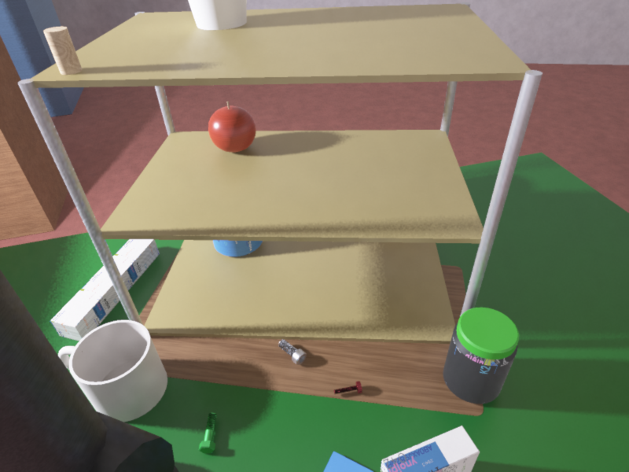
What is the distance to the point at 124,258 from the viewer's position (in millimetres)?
694

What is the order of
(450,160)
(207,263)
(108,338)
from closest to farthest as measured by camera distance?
1. (108,338)
2. (450,160)
3. (207,263)

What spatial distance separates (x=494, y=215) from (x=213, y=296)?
1.379ft

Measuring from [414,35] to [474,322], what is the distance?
319mm

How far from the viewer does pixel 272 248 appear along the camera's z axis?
2.431 feet

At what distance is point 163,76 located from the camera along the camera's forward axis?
38.3cm

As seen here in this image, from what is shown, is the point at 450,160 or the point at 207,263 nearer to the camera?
the point at 450,160

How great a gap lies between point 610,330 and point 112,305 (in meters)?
0.716

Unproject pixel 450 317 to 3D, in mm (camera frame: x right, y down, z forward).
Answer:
(192, 115, 610)

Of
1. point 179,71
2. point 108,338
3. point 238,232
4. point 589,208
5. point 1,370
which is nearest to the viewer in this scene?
point 1,370

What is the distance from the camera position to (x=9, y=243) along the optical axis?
192.9 cm

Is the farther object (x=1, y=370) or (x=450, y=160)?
(x=450, y=160)

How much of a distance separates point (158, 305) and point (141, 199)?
18.0 cm

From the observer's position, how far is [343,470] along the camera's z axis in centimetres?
45.5

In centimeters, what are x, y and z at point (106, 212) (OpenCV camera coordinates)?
(-101.2, -11.7, 209.3)

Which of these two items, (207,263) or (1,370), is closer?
(1,370)

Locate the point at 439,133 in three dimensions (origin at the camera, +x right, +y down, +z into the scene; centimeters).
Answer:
(19.3, -15.9, 66.7)

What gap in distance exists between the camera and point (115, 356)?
560 mm

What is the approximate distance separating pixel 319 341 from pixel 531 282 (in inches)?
13.55

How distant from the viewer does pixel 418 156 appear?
2.007 ft

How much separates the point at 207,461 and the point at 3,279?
1.088 ft

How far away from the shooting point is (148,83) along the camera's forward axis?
38.1 cm

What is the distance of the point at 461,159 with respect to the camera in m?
2.357
